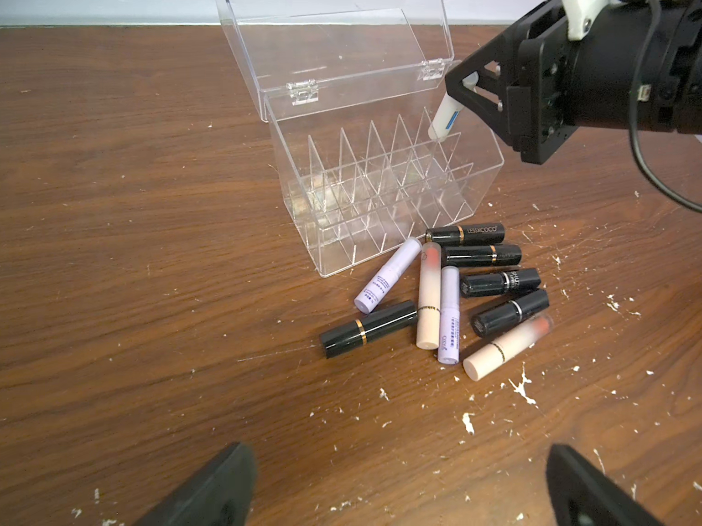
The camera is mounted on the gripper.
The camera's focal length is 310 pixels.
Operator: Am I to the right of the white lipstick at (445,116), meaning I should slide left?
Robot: Nope.
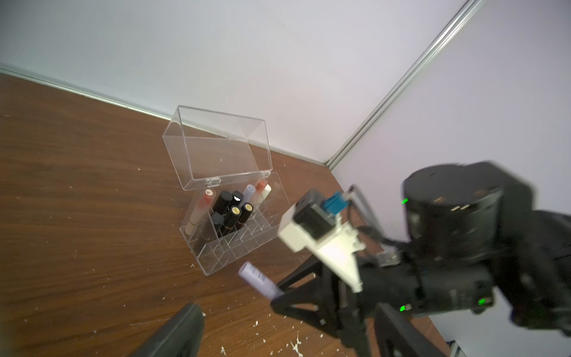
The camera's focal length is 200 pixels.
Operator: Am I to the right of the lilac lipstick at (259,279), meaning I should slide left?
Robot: Yep.
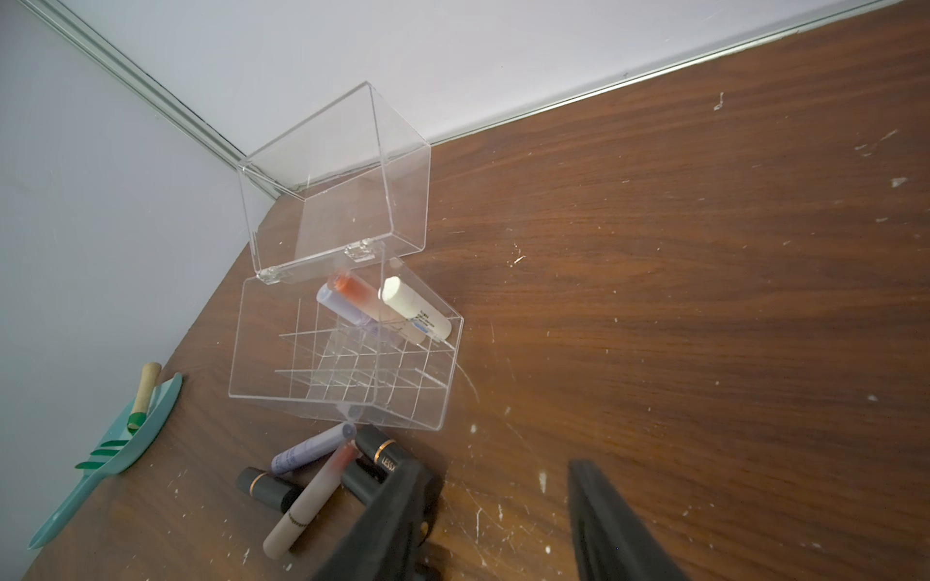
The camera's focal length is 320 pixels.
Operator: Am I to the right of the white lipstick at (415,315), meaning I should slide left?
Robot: Yep.
